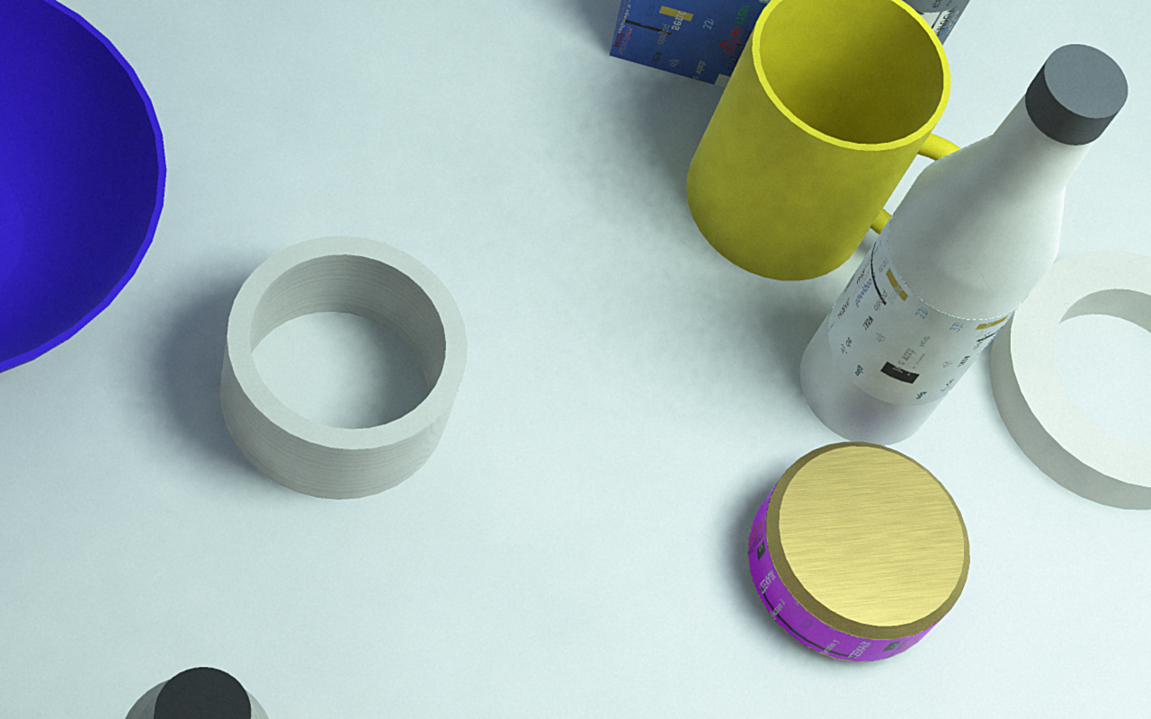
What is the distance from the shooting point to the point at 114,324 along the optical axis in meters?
0.86

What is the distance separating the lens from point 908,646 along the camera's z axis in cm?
85.8

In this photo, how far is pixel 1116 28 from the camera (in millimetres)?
1045

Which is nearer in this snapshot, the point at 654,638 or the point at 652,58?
the point at 654,638

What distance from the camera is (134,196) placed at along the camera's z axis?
85.0 centimetres

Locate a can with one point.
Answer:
(858, 551)

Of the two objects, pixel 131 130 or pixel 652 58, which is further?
pixel 652 58

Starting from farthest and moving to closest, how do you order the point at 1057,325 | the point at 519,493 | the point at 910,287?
the point at 1057,325
the point at 519,493
the point at 910,287

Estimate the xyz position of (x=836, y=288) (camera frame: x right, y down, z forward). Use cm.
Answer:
(11.5, -3.1, 94.3)

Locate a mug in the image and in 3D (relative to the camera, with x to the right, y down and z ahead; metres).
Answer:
(798, 173), at (0.090, -0.075, 0.868)

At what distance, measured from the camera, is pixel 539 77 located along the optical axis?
96.1cm

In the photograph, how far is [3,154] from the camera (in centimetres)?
88.2

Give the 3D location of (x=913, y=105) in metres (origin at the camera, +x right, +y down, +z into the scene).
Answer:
(0.142, -0.107, 0.904)

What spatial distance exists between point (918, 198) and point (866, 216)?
109mm

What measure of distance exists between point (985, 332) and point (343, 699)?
11.11 inches

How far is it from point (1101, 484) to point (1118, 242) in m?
0.14

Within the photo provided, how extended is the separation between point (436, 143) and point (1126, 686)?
371 mm

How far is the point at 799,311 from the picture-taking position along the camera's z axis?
0.93m

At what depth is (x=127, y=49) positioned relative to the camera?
924 millimetres
